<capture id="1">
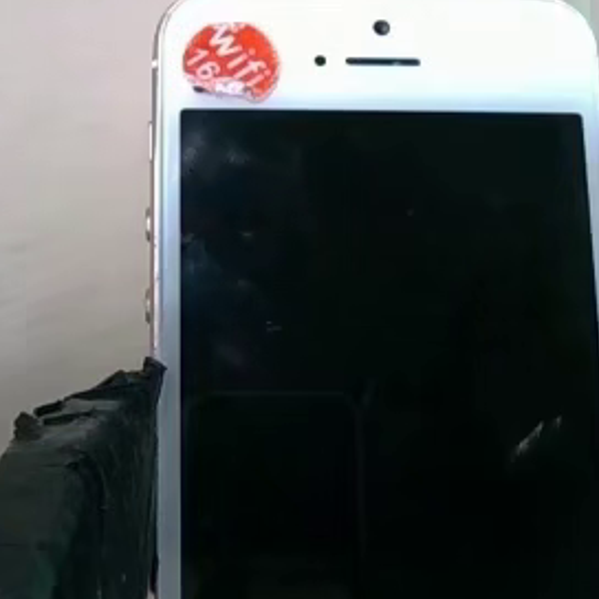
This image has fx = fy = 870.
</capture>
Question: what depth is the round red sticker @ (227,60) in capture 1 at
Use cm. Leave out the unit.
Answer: 11.1

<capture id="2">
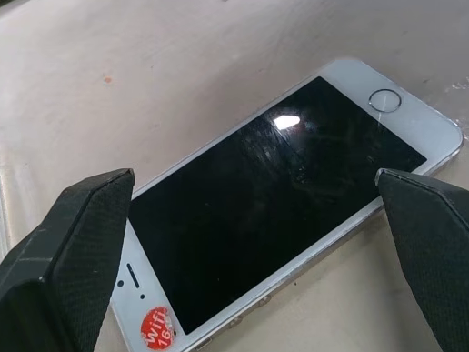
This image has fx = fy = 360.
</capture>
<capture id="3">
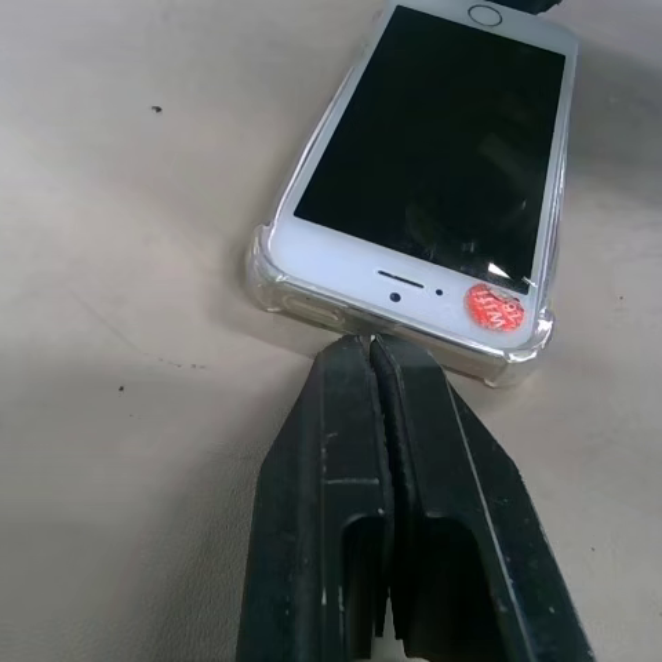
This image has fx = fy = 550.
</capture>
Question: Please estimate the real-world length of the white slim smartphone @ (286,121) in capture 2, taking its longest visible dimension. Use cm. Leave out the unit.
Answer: 11.9

